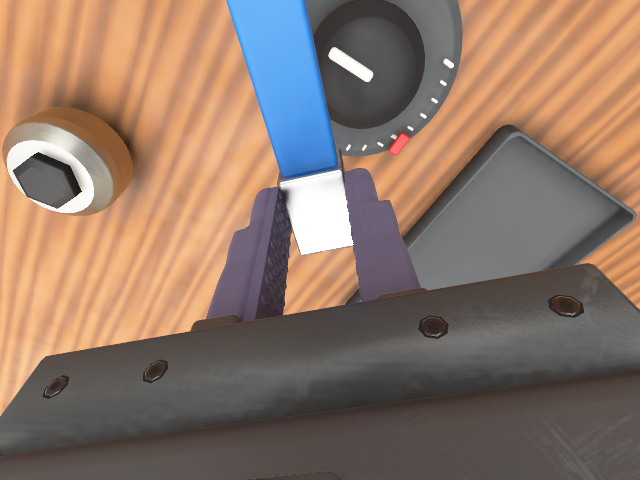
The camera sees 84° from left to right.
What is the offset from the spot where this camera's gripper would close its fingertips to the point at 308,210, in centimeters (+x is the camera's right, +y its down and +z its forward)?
(-0.3, 0.5, -0.2)

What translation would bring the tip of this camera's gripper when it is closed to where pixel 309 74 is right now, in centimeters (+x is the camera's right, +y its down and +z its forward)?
(-0.2, -4.0, -2.9)

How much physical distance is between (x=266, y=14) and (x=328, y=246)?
3.61 inches

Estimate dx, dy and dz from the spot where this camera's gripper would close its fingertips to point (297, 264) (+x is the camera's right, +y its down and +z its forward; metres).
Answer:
(-0.020, 0.041, 0.178)

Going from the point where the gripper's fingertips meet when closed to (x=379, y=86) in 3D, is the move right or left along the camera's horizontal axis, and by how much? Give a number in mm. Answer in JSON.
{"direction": "right", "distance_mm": 34}

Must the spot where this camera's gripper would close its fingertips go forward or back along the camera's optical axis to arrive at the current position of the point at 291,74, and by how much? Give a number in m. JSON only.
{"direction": "back", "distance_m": 0.029}

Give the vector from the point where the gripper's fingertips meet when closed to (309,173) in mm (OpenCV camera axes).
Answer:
(-3, -9, -10)

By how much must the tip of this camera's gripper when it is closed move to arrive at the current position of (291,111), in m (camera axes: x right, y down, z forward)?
(-0.009, -0.029, -0.022)

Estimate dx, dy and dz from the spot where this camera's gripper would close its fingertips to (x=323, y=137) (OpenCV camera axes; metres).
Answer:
(0.003, -0.022, -0.016)

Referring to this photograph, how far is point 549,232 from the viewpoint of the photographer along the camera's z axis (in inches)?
12.06

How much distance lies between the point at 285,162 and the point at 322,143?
0.017 meters

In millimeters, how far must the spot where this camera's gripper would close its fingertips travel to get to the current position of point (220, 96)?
138

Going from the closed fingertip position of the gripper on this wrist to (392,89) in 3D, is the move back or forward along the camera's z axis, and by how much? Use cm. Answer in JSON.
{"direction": "forward", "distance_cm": 4.2}

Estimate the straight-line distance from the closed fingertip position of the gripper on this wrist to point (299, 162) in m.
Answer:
0.018

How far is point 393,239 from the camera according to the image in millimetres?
100

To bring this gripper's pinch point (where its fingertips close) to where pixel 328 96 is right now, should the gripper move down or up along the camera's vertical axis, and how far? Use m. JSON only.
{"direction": "up", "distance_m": 0.063}

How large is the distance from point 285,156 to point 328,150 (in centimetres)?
1.7

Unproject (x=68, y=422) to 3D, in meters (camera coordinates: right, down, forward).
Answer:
(-0.043, 0.031, 0.060)

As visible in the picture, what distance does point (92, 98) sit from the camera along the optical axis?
0.242m

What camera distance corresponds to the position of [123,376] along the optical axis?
0.215 feet
